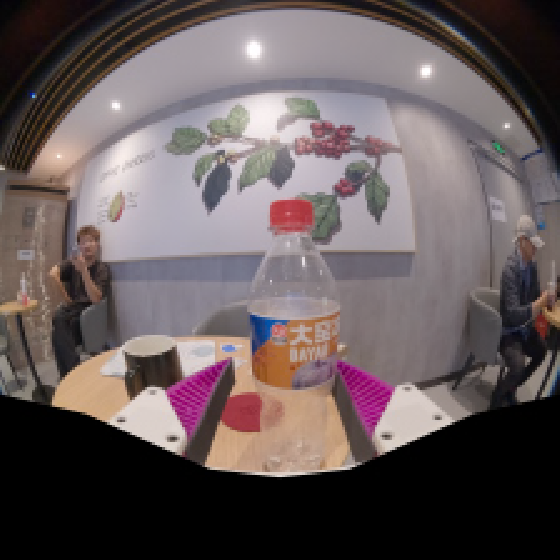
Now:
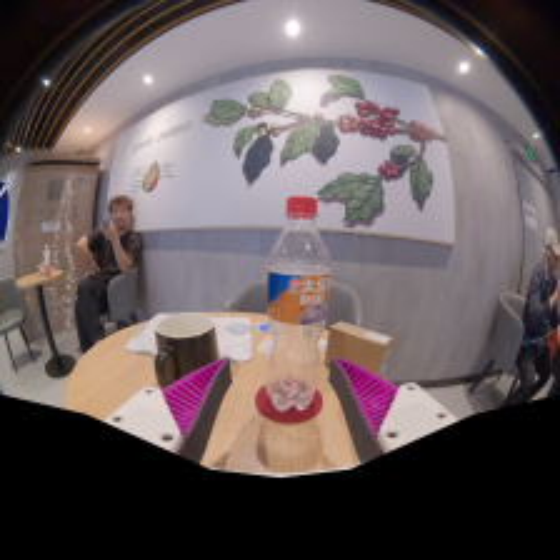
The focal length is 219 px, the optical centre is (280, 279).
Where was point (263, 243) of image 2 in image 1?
[225, 270]
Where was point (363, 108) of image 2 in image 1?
[318, 129]
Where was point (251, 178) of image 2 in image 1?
[211, 206]
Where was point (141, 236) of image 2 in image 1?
[108, 267]
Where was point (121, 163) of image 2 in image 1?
[89, 192]
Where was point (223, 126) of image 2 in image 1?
[184, 154]
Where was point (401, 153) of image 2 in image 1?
[356, 170]
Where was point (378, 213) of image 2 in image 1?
[336, 231]
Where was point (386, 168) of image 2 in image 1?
[341, 186]
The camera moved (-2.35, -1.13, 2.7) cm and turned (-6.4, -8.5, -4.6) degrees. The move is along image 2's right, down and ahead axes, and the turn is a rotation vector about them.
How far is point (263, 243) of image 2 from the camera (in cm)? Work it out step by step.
Same point in image 1: (225, 270)
Lens distortion: small
With the camera's turn undone = (225, 270) rotated by (6.4, 8.5, 4.6) degrees = (260, 243)
Parallax in x = 260 - 263 = -3 px, too small to triangulate
Estimated depth ≈ 134.2 cm
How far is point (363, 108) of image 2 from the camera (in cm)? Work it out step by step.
Same point in image 1: (318, 129)
Lens distortion: too large to triangulate
Estimated depth ≈ 95.0 cm
